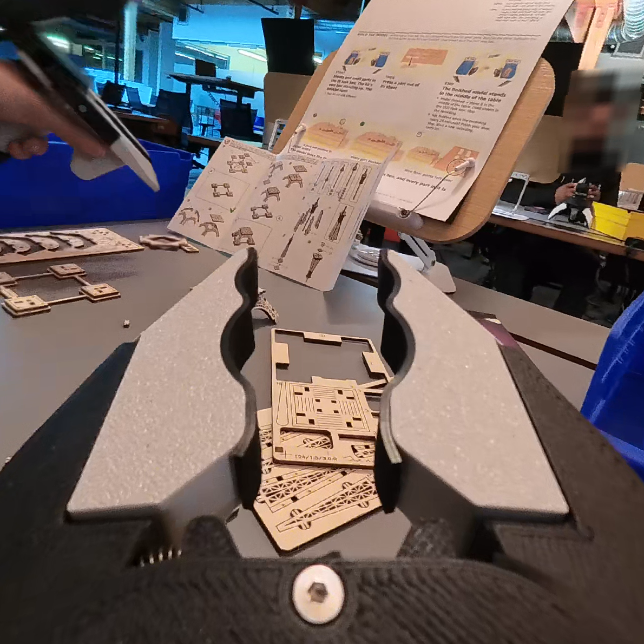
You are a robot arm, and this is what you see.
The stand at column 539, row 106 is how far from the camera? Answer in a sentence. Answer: From the lens, the stand at column 539, row 106 is about 44.6 cm away.
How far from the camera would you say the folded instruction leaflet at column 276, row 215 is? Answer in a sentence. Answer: Relative to the camera, the folded instruction leaflet at column 276, row 215 sits at a depth of 54.8 cm.
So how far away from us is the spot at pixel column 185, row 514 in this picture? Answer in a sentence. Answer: The camera is separated from the spot at pixel column 185, row 514 by 6.7 cm.
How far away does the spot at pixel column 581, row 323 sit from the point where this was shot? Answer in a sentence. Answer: The spot at pixel column 581, row 323 sits 57.1 cm from the camera.
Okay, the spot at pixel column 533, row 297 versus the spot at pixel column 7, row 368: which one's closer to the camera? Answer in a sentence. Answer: In the depth comparison of the spot at pixel column 533, row 297 and the spot at pixel column 7, row 368, the closer one is the spot at pixel column 7, row 368.
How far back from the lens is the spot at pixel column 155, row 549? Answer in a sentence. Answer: From the viewpoint of this photo, the spot at pixel column 155, row 549 is 6.6 cm away.
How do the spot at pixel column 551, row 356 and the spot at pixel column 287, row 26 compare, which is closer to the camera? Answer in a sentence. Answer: Out of the spot at pixel column 551, row 356 and the spot at pixel column 287, row 26, closest to the camera is the spot at pixel column 551, row 356.
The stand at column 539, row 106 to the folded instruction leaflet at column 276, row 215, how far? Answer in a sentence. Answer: The direct distance between the stand at column 539, row 106 and the folded instruction leaflet at column 276, row 215 works out to 31.9 cm.
